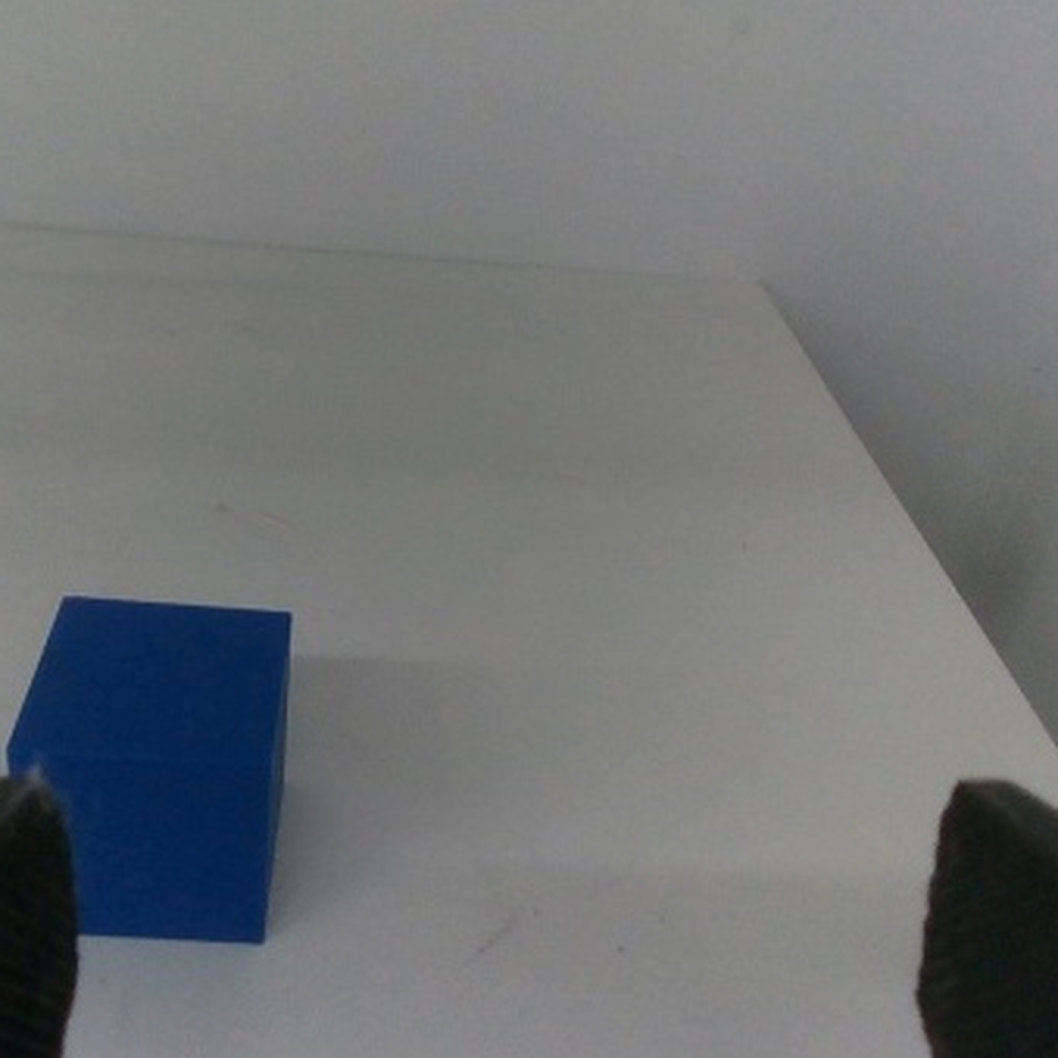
required jaw opening for the small matte blue cube:
5 centimeters
